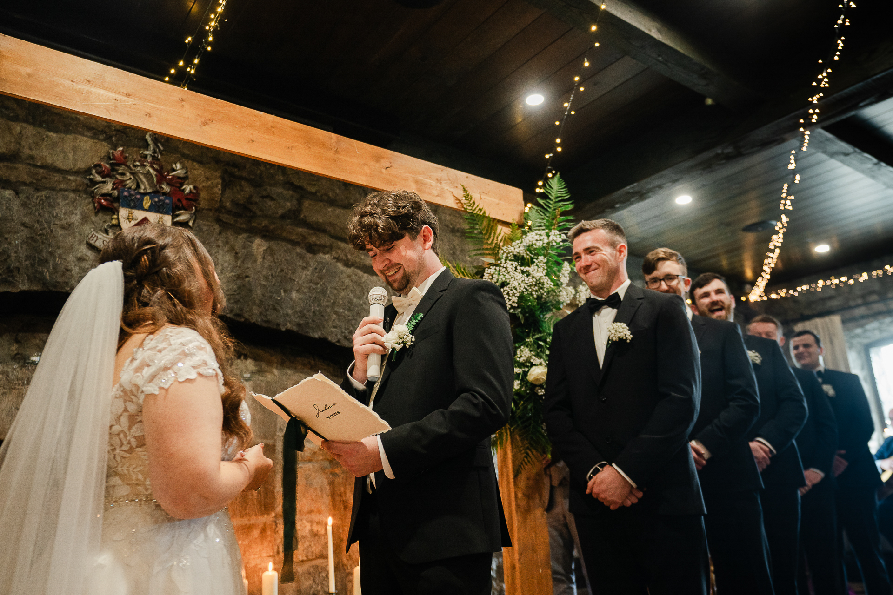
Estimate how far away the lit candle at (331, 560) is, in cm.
228.5
